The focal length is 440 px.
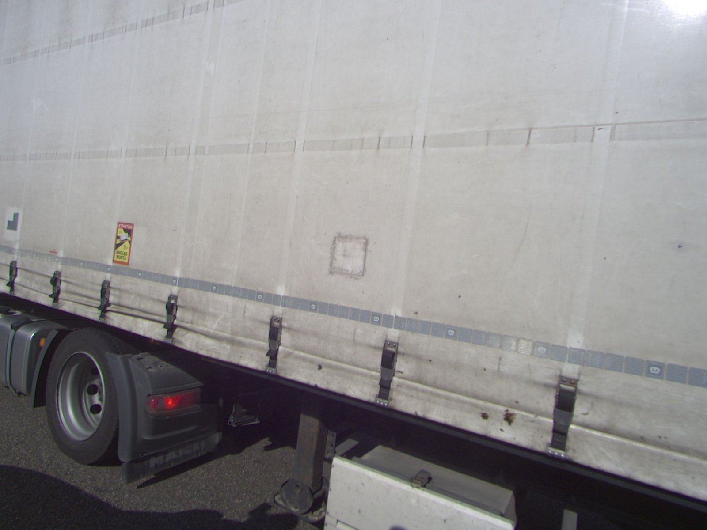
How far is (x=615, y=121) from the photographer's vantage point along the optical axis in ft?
4.57

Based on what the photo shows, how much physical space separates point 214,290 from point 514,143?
62.5 inches

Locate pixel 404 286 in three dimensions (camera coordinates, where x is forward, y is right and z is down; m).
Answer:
(1.81, 0.21, 0.09)

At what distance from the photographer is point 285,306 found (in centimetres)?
206

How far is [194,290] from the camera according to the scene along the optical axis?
94.1 inches

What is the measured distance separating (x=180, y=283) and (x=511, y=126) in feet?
7.01

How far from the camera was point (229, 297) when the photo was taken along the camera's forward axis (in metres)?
2.25

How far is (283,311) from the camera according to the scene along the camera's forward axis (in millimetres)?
2200

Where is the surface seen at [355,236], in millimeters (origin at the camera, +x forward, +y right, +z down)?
(1986, 5, -125)

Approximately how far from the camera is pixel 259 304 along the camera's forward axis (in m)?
2.19

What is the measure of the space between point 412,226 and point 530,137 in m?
0.55

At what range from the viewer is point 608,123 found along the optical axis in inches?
55.0

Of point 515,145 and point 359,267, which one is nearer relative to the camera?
point 515,145

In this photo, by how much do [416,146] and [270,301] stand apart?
95 cm

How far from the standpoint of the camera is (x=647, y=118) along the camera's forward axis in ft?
4.49

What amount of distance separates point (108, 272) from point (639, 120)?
2888 millimetres

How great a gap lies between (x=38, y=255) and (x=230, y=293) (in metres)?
2.13

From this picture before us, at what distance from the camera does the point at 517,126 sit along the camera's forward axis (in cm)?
154

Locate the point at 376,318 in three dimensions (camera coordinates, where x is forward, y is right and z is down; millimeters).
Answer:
(2049, 103, 245)
